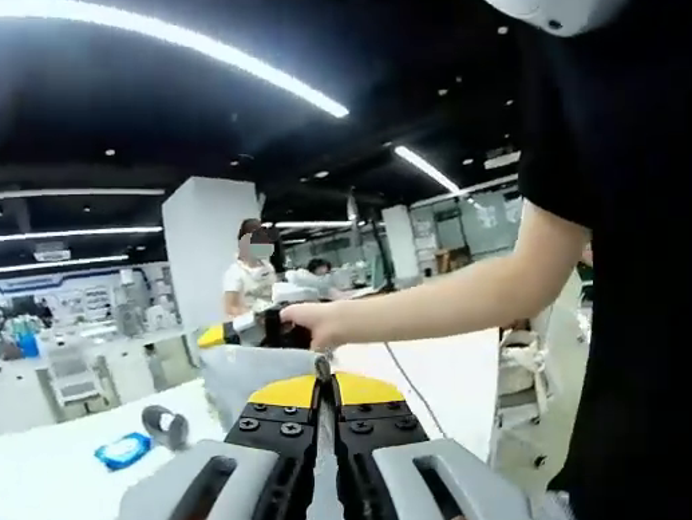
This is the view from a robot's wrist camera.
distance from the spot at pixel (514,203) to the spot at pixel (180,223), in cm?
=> 581.9 cm
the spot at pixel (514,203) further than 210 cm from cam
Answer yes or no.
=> Yes
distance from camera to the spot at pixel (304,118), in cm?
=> 292.7 cm
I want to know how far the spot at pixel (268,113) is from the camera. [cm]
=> 266.4 cm
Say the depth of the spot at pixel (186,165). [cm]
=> 310.8 cm
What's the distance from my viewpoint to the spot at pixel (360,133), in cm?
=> 350.7 cm
